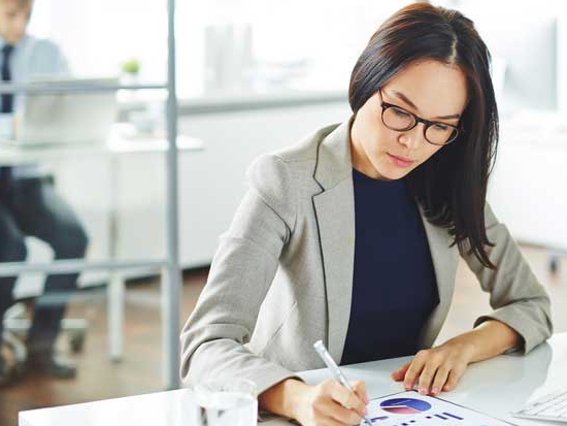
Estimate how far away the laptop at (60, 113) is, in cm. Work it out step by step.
Endpoints: (14, 115), (115, 113)
Real span ≈ 29.3 cm
Span in pixels = √((115 - 14)² + (115 - 113)²) = 101 px
Focal length ≈ 1130 px
Depth = focal length × real span / span in pixels = 1130 × 29.3 / 101 = 327.8 cm
